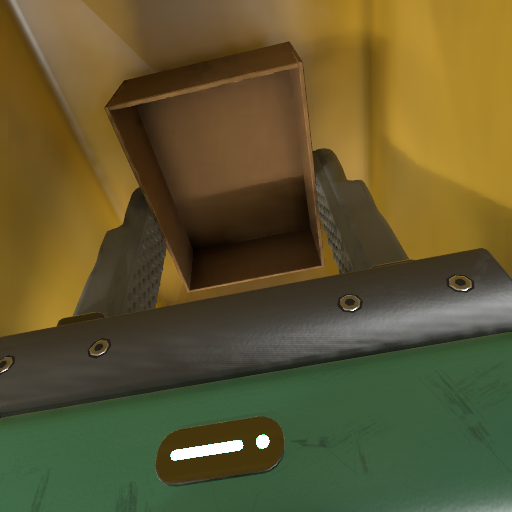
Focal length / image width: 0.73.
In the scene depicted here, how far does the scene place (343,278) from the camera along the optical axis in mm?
78

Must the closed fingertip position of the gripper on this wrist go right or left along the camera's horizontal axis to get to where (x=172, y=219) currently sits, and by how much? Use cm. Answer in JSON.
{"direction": "left", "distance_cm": 2.8}

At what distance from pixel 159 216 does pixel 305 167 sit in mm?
61

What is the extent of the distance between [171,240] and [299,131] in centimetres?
6.8

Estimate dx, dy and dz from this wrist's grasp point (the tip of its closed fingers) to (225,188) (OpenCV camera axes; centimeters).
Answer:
(-0.5, -0.1, 0.8)

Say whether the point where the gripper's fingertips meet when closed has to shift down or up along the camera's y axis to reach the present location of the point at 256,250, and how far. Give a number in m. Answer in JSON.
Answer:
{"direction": "down", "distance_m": 0.026}

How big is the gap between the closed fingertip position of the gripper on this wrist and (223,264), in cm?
3.8

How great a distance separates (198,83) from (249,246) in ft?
0.279

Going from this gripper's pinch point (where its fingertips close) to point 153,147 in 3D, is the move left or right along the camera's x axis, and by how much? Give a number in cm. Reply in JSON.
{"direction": "left", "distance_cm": 3.4}

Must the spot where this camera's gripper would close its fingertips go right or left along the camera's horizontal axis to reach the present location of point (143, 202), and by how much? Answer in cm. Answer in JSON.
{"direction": "left", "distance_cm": 3.5}

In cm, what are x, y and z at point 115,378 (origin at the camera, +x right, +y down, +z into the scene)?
(-2.6, 2.3, 7.0)

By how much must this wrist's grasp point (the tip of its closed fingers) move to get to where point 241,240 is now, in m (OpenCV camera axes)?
(0.001, 0.021, 0.028)

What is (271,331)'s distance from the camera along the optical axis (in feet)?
0.234

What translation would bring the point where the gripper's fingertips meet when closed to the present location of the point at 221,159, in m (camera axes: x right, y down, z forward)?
(-0.006, -0.012, -0.001)

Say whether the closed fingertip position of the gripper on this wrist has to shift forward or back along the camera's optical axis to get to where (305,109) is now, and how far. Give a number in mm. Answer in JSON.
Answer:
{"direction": "back", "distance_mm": 40}

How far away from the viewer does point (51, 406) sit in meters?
0.070

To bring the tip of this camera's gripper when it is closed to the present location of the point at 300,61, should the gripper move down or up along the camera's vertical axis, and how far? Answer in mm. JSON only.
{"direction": "up", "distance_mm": 29}

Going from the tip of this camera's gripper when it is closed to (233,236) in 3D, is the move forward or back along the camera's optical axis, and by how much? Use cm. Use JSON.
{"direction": "forward", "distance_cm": 2.6}

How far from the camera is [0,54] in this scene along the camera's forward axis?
0.137 metres

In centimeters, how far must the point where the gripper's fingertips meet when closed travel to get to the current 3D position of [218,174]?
1.1
